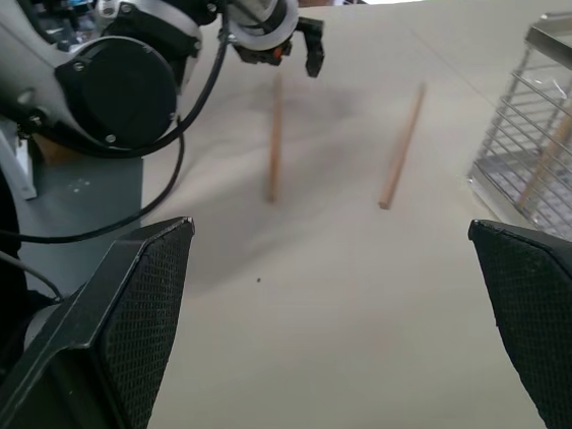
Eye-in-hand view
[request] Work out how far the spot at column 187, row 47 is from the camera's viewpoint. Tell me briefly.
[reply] Its depth is about 25.8 centimetres.
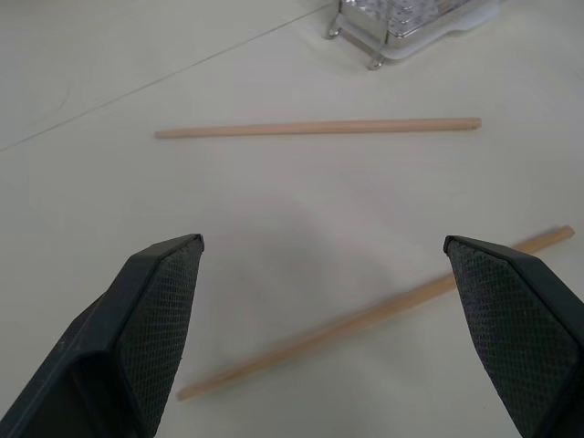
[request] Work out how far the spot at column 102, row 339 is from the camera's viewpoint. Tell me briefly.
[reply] Its depth is about 5.7 centimetres.
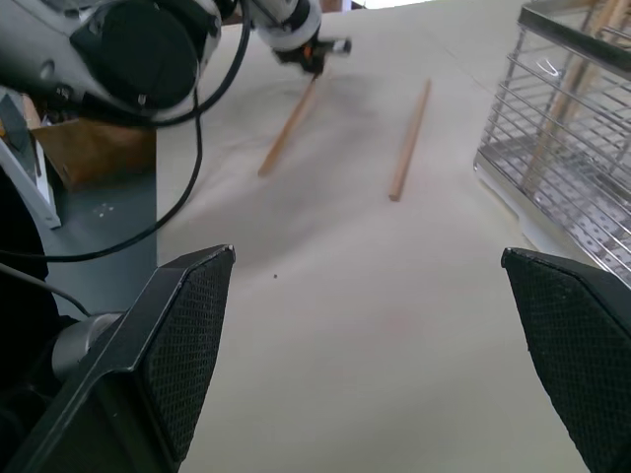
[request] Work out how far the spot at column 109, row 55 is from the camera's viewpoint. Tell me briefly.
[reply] Its depth is about 20.4 centimetres.
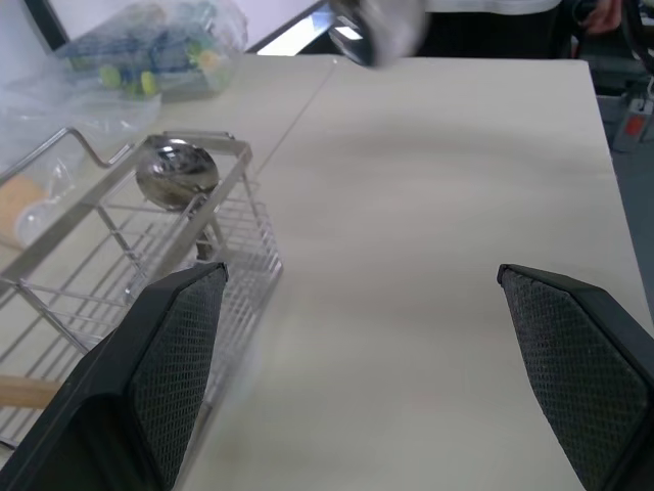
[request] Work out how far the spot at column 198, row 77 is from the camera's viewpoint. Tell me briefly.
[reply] Its depth is about 59.3 centimetres.
